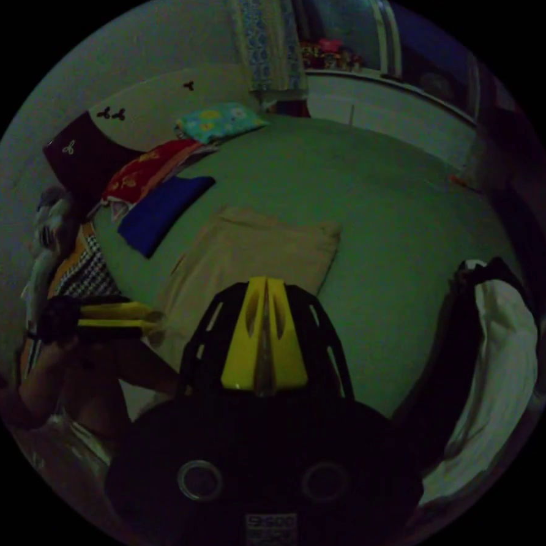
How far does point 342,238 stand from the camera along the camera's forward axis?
0.390 metres

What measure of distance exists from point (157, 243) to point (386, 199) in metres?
0.748

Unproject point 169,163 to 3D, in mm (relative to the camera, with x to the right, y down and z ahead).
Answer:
(-569, -628, 760)

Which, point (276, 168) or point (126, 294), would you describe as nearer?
point (126, 294)

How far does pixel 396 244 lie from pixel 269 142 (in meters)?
0.891

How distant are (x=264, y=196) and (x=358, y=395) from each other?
0.562 m

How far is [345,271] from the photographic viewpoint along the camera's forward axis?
347 mm

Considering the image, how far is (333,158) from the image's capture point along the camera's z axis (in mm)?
632

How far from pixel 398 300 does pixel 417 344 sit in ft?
0.315

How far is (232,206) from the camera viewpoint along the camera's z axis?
1.695 ft

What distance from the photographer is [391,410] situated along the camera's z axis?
0.649 ft

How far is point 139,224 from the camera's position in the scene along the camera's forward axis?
52.4cm

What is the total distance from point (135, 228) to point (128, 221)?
0.275ft

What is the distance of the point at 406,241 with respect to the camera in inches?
14.13

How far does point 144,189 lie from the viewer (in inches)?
27.47

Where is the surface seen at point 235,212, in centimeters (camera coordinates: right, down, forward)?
(-10.9, -18.0, 49.0)

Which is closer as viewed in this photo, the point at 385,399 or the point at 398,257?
the point at 385,399

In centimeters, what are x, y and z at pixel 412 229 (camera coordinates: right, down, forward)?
(38.1, -12.7, 37.7)

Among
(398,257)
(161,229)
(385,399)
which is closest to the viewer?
(385,399)

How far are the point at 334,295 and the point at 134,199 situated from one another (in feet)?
3.277

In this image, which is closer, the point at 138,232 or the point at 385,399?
the point at 385,399

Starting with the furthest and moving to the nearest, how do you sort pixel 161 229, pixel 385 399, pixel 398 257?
1. pixel 161 229
2. pixel 398 257
3. pixel 385 399

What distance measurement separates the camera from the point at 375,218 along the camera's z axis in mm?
409
